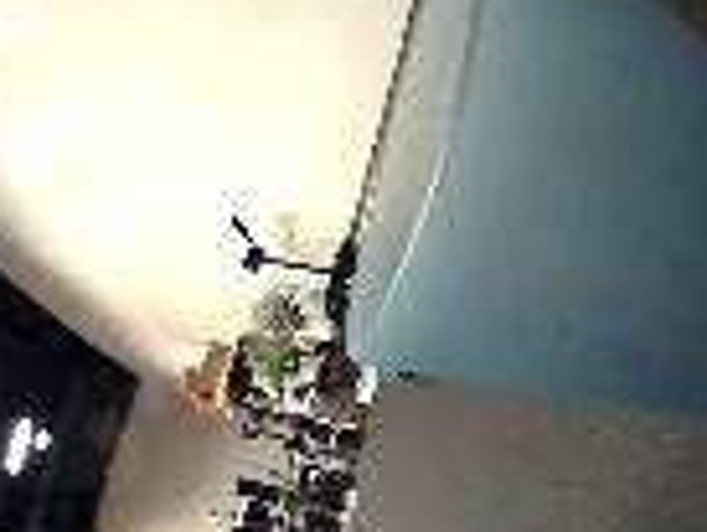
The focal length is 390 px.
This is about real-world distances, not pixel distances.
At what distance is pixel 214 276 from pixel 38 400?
297.2cm

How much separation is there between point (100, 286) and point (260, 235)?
148.5cm

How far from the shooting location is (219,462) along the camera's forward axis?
4.51 m

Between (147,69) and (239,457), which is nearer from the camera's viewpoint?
(147,69)

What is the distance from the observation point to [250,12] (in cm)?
77.6

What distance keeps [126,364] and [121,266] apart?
113.53 inches

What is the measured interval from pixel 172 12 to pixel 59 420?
4.33 m

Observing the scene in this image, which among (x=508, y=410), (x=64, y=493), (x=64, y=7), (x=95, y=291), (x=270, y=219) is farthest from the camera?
(x=64, y=493)

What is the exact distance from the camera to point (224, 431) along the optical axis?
4.68 meters

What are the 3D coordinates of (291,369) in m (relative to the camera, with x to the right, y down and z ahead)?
(-0.271, 0.462, 1.720)

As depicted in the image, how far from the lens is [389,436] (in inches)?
27.72

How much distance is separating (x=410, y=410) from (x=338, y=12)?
0.79 metres

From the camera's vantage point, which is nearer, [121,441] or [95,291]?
[95,291]

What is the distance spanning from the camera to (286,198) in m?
1.35

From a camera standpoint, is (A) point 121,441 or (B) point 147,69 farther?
(A) point 121,441

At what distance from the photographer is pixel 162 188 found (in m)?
1.38

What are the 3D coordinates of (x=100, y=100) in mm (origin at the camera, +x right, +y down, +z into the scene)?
(-756, -529, 1026)

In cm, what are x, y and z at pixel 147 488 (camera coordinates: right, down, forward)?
(-261.8, 287.8, 421.7)

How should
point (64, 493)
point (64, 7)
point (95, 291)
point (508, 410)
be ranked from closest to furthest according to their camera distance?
1. point (508, 410)
2. point (64, 7)
3. point (95, 291)
4. point (64, 493)

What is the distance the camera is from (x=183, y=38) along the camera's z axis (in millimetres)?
844

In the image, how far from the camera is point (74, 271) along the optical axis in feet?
6.90

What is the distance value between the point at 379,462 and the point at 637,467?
0.62 meters

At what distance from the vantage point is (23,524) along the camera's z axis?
9.115 feet
